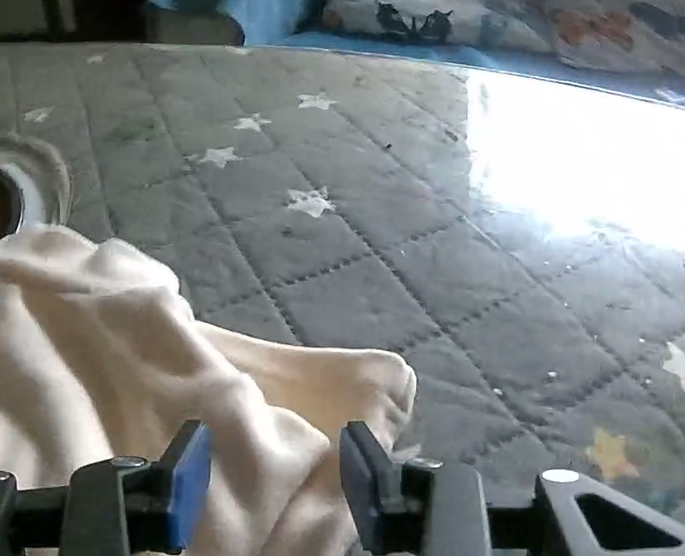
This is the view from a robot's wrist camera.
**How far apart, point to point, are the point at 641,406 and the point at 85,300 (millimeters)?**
210 mm

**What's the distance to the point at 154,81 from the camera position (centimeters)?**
45.6 cm

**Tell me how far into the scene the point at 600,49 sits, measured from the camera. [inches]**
55.0 in

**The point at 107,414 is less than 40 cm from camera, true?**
yep

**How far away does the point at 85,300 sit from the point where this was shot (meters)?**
0.204 m

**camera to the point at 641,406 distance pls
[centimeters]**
21.4 cm

